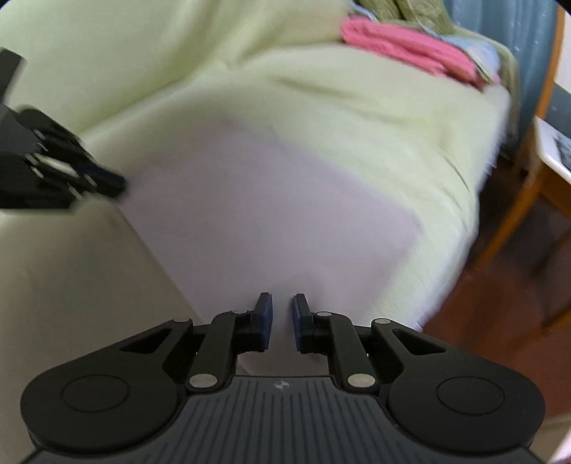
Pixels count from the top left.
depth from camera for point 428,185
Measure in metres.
Roughly 0.270 metres from the viewpoint.
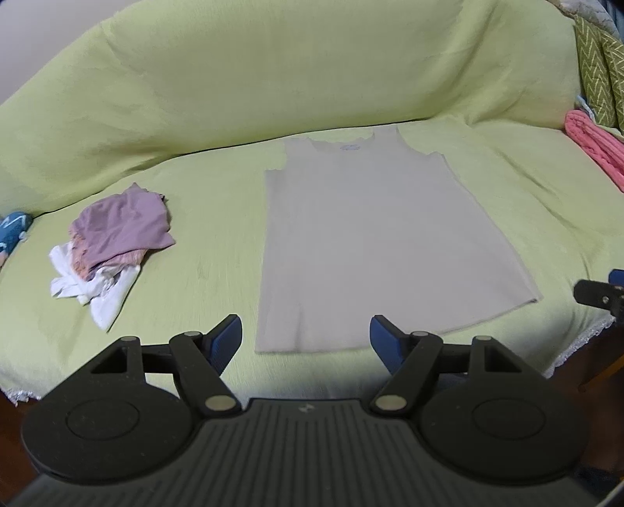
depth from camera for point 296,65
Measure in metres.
Roughly 0.562 metres from the viewpoint.
